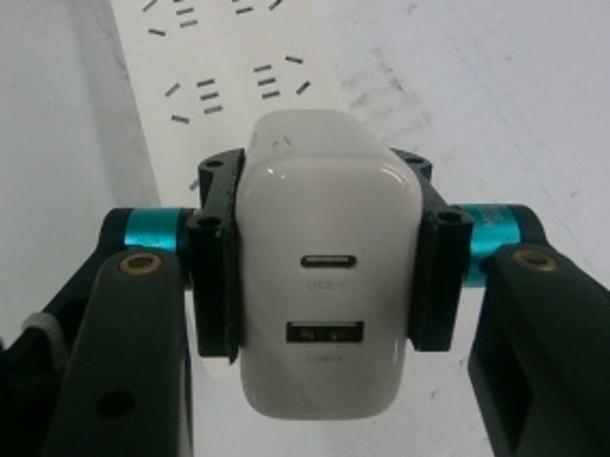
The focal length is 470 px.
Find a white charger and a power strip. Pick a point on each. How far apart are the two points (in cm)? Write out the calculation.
White charger: pixel (327, 204), depth ≈ 8.1 cm
Power strip: pixel (224, 41), depth ≈ 20.3 cm
Offset in the image plane ≈ 7.9 cm
Depth offset = 20.3 − 8.1 = 12.2 cm
Distance = √(offset in the image plane² + depth offset²) = √(7.9² + 12.2²) = 14.5 cm
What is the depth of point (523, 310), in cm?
6.3
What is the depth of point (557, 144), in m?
0.231
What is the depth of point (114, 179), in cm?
21.9
